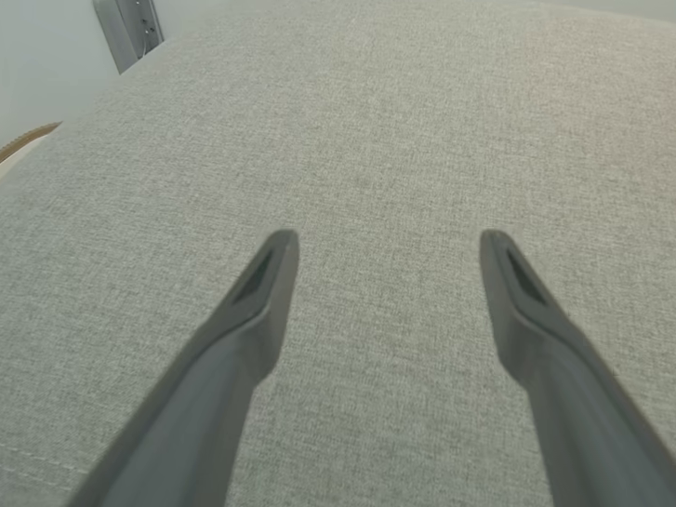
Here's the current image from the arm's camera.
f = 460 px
[request] Estimate how far the spot at pixel x=668, y=98 lies from the spot at pixel x=131, y=394 in the physical scene.
[reply] ~34.5 centimeters
[request] Which object has the greater depth, the spot at pixel x=39, y=134 or the spot at pixel x=668, y=98?
[reply] The spot at pixel x=39, y=134
[request] Which one is closer up, the spot at pixel x=388, y=140 or the spot at pixel x=586, y=260?
[reply] The spot at pixel x=586, y=260
[request] Report the depth value at the spot at pixel x=523, y=202.
[reply] ~21.9 centimeters
